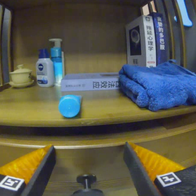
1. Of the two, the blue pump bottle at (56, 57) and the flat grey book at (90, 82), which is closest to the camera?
flat grey book
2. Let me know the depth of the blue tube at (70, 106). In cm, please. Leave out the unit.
19.9
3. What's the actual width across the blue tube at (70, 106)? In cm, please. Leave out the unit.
3.2
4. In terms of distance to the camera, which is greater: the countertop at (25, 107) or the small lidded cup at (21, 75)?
small lidded cup
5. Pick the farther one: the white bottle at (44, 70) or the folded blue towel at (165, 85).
white bottle
